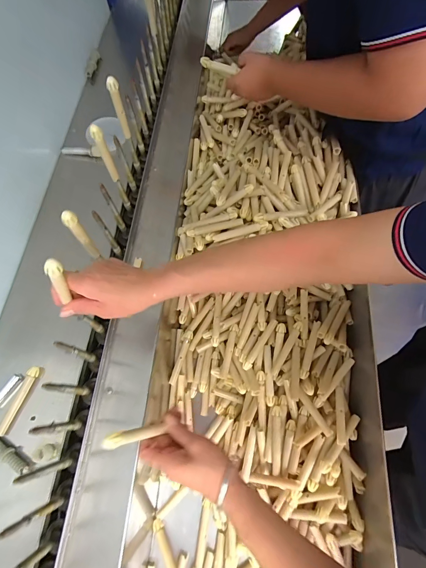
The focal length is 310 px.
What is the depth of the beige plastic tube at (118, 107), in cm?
53.8
